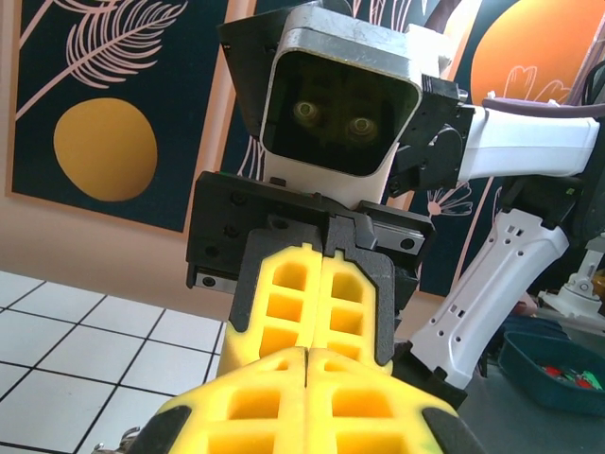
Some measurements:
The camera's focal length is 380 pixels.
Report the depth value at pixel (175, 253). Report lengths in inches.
roughly 27.6 in
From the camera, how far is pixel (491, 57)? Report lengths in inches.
roughly 25.0 in
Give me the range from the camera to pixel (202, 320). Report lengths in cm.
roughly 63.6 cm
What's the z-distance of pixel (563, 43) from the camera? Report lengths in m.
roughly 0.635 m
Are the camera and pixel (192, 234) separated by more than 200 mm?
no
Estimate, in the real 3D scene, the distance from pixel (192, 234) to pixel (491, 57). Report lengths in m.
roughly 0.679 m
